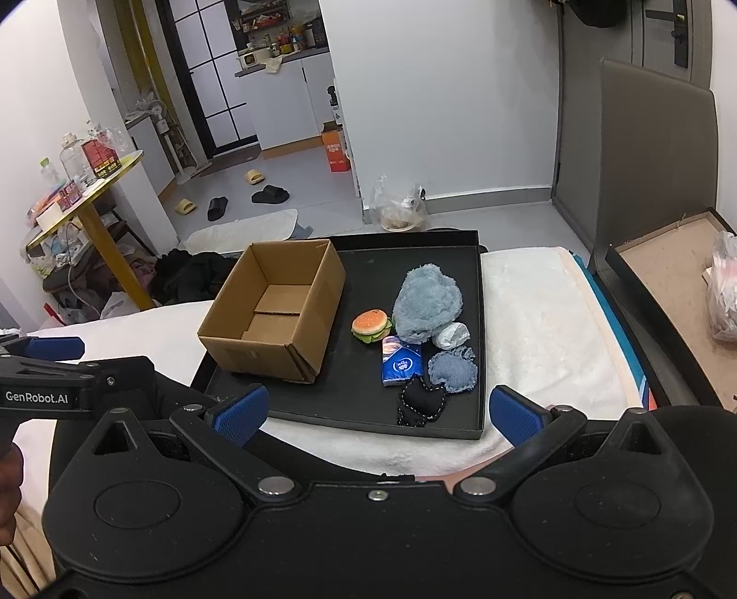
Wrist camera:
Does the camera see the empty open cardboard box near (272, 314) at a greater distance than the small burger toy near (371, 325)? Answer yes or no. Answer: Yes.
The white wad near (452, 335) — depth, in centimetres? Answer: 41.7cm.
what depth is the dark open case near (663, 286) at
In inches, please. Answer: 16.0in.
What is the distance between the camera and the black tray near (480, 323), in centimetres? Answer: 46.1cm.
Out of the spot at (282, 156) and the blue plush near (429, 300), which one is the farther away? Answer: The spot at (282, 156).
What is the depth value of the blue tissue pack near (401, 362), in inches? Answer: 16.7in.
